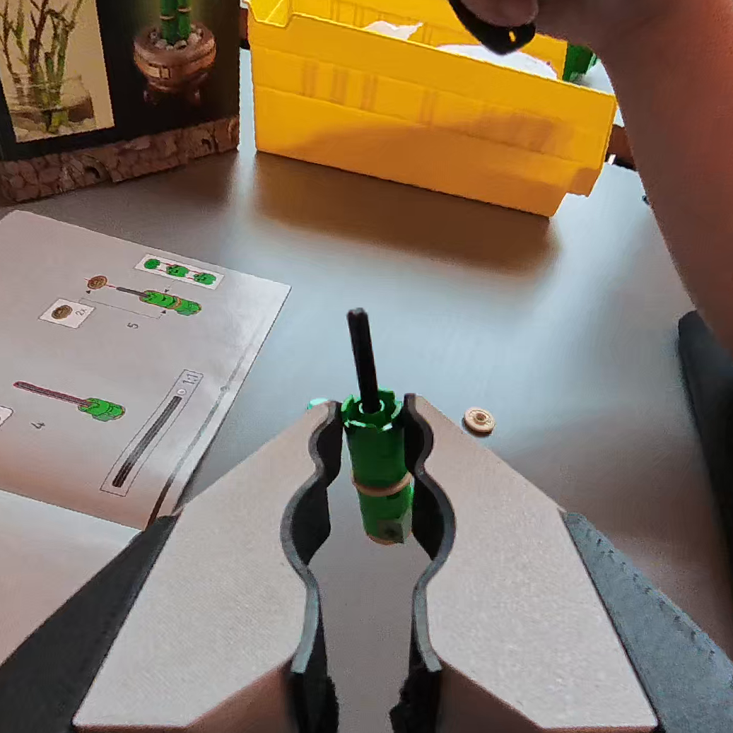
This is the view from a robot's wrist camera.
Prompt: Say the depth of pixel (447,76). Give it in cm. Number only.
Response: 46.1

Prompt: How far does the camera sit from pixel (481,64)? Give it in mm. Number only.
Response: 454

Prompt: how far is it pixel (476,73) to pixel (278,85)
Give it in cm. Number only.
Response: 14.9

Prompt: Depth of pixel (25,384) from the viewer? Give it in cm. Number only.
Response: 26.5

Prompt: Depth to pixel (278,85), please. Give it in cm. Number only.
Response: 47.5

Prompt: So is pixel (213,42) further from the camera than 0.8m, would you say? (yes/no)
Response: No

